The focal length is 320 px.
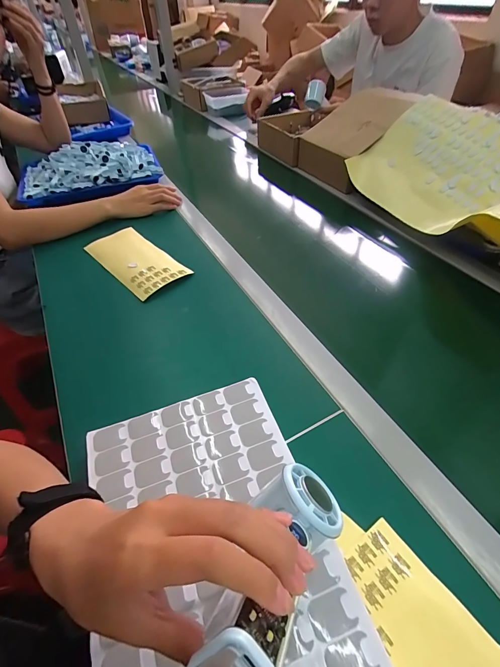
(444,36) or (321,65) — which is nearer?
(444,36)

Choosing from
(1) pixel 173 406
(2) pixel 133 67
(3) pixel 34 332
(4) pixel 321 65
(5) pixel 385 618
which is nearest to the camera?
(5) pixel 385 618

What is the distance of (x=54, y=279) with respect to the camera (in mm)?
581

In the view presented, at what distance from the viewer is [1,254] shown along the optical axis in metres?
0.758

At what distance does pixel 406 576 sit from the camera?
10.78 inches

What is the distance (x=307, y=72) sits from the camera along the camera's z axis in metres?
1.244

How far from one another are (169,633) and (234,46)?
1.885m

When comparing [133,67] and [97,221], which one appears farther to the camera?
[133,67]

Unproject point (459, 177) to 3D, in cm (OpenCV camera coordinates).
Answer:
(38.5, -28.7, 59.6)

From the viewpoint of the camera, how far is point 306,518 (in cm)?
22.5

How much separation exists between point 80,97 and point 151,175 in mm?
673

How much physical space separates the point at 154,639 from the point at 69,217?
70.0 centimetres

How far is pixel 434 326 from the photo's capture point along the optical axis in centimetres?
77.1

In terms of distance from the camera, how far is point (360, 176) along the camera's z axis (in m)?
0.685

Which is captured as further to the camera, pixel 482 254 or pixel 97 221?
pixel 97 221

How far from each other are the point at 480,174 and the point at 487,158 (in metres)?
0.036

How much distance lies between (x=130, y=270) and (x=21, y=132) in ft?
2.209

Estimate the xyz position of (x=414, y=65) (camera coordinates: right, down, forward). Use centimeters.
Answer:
(53.1, -86.7, 105.1)

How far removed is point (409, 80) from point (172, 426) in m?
1.343

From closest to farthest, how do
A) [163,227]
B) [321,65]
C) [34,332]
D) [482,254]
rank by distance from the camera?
[482,254], [163,227], [34,332], [321,65]

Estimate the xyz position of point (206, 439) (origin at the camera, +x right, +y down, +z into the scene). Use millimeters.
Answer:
(-47, 114, 349)

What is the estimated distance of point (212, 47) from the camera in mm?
1376

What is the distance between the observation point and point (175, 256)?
609 mm
